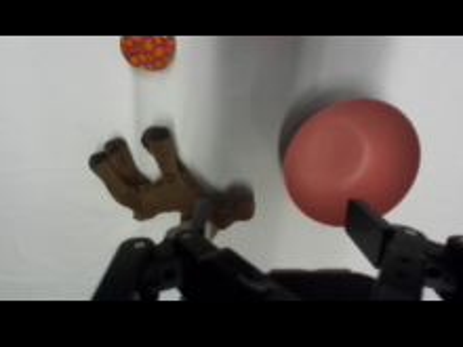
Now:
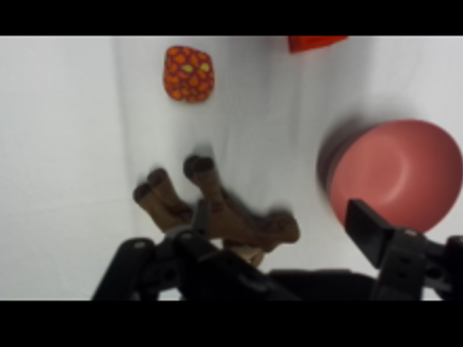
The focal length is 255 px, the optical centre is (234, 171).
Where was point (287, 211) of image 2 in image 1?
[246, 188]
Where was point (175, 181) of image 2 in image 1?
[134, 152]
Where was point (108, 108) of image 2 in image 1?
[66, 72]
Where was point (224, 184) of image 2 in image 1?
[182, 157]
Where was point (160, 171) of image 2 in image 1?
[119, 140]
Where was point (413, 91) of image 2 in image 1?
[376, 73]
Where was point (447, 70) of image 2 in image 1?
[410, 53]
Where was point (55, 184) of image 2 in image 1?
[12, 147]
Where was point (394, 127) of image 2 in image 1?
[351, 106]
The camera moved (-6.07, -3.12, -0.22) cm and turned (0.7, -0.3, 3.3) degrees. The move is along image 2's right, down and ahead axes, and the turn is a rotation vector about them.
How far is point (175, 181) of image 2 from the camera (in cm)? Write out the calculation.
In image 1: (134, 152)
Lens distortion: small
Without the rotation = (134, 152) rotated by (-0.7, 0.3, -3.3) degrees = (135, 161)
Disparity in x = 135 − 175 = -40 px
Pixels from centre = 135 − 234 = -99 px
Depth = (focal length × move right − pixels from centre × move ahead) ÷ disparity = (255 × (-6.07) − (-99) × (-0.22)) ÷ (-40) = (-1547.85 − 21.78) ÷ (-40) = -1569.63 ÷ (-40) = 39.2 cm
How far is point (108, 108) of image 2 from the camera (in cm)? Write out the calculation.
In image 1: (66, 72)
Lens distortion: small
Without the rotation = (66, 72) rotated by (-0.7, 0.3, -3.3) degrees = (63, 86)
Disparity in x = 63 − 108 = -45 px
Pixels from centre = 63 − 234 = -171 px
Depth = (focal length × move right − pixels from centre × move ahead) ÷ disparity = (255 × (-6.07) − (-171) × (-0.22)) ÷ (-45) = (-1547.85 − 37.62) ÷ (-45) = -1585.47 ÷ (-45) = 35.2 cm
